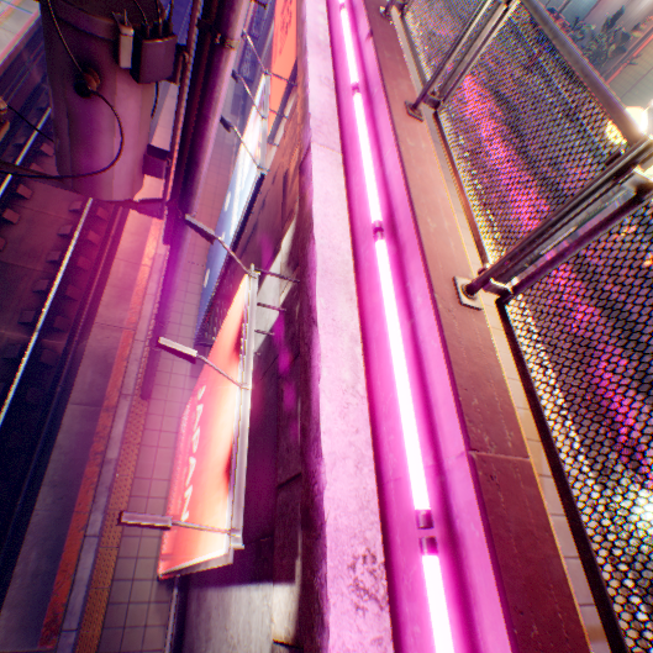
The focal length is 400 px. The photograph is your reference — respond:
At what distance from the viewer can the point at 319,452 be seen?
2.72m

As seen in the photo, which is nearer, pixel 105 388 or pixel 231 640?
pixel 231 640

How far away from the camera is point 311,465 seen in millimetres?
2780

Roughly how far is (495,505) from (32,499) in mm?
8873

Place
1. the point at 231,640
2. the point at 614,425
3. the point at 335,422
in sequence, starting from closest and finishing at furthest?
the point at 335,422 → the point at 231,640 → the point at 614,425

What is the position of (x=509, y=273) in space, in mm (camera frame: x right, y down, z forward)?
(1324, -380, 2979)

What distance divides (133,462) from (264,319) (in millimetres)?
4473

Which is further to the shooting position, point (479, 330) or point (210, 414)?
point (210, 414)

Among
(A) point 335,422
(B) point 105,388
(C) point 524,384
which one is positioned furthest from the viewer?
(B) point 105,388

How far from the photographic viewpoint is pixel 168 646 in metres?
6.38

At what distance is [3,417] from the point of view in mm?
7728

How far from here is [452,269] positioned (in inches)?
124

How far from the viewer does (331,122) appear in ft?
17.0

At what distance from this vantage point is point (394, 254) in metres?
3.45

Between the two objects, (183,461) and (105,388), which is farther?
(105,388)

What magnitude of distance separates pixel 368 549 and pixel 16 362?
31.9ft

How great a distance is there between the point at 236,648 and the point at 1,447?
273 inches

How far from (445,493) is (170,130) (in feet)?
48.6

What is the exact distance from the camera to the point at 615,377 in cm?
590

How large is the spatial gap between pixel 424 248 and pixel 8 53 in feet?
51.9

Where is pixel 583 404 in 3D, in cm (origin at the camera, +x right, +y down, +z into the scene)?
(326, 100, 518)

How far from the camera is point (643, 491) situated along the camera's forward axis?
15.7 ft

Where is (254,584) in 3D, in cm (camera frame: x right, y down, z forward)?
(-72, 259, 381)
